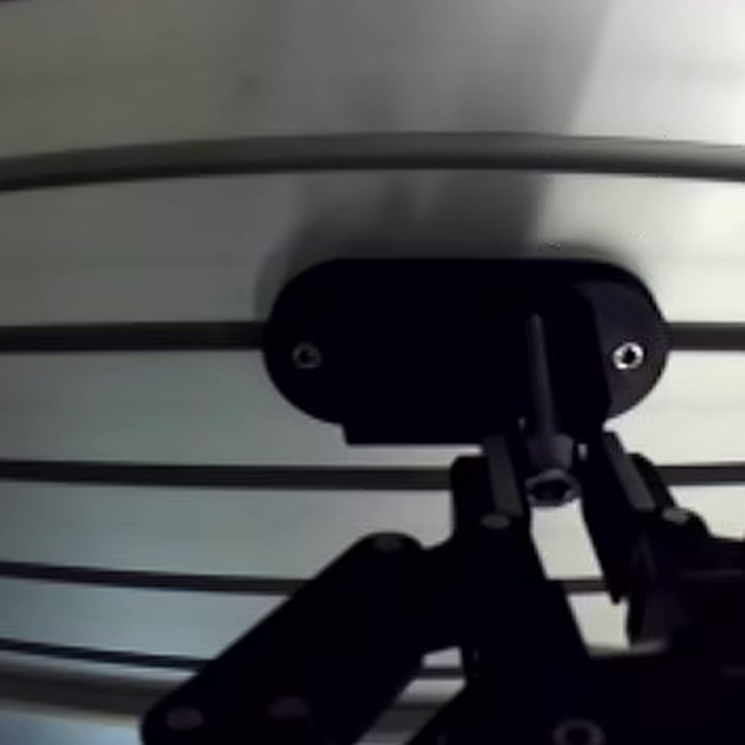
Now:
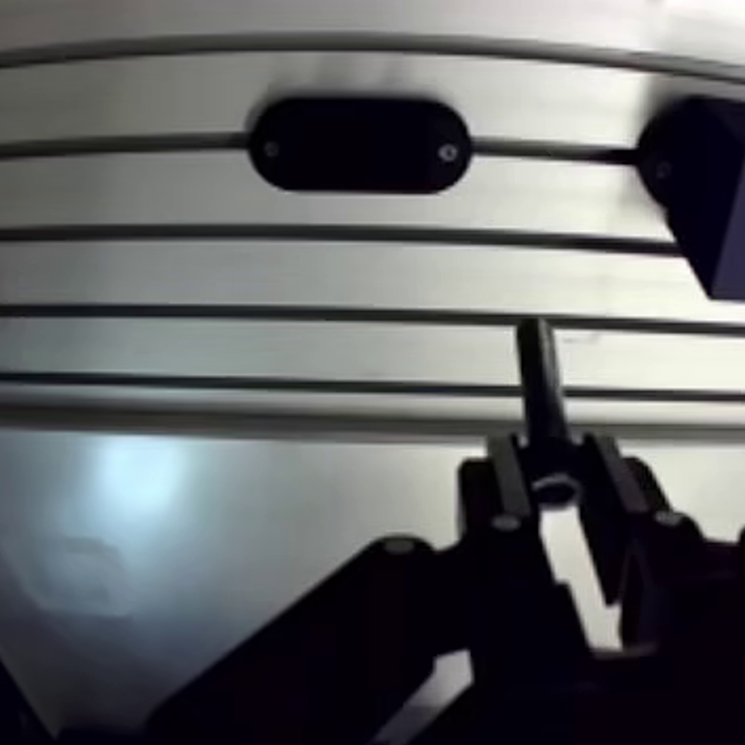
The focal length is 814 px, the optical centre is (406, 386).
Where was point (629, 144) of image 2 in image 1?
out of view
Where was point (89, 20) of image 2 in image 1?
out of view
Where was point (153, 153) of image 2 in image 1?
[102, 353]
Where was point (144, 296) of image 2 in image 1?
[118, 560]
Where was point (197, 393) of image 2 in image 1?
hidden
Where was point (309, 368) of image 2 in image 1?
hidden
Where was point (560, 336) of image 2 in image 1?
out of view
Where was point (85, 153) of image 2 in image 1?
out of view
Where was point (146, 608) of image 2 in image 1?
out of view
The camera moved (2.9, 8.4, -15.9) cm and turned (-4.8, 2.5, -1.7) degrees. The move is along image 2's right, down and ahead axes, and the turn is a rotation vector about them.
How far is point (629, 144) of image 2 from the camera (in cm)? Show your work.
Same point in image 1: out of view, so can't triangulate
Depth by eye ≈ 37.1 cm
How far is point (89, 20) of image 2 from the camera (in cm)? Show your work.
Same point in image 1: out of view, so can't triangulate
Depth by eye ≈ 32.8 cm
